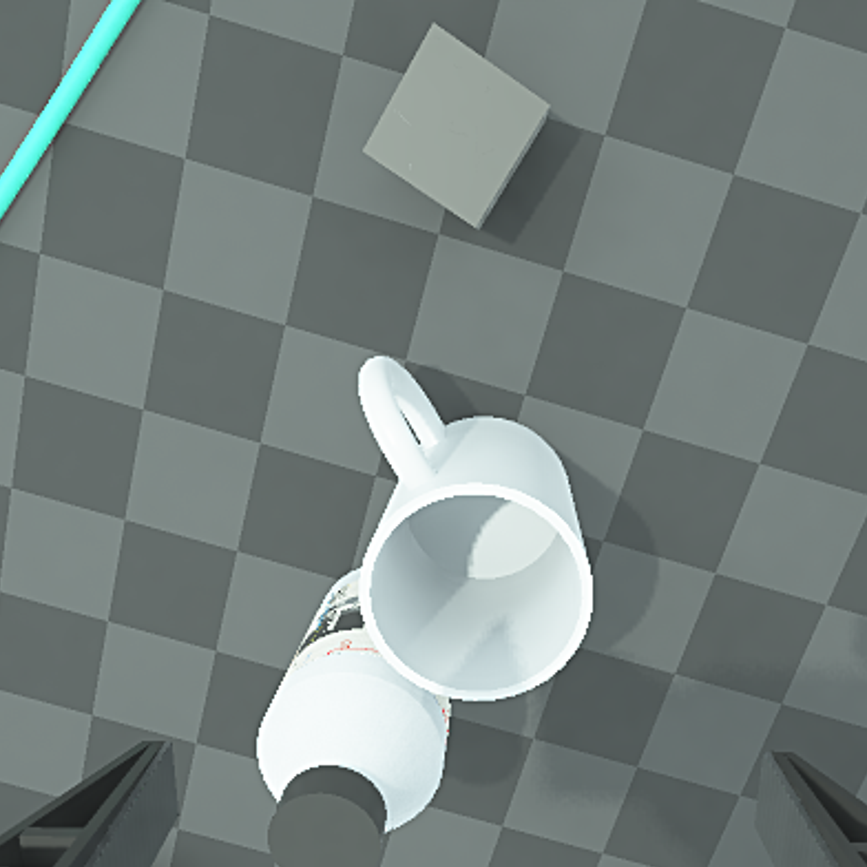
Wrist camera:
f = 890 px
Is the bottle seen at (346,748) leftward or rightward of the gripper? left
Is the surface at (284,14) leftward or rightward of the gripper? left
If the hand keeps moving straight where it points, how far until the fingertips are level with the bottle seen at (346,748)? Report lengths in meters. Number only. 0.100
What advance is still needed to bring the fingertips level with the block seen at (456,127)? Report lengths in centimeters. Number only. 16.9
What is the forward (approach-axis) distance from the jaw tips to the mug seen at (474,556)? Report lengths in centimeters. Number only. 20.8
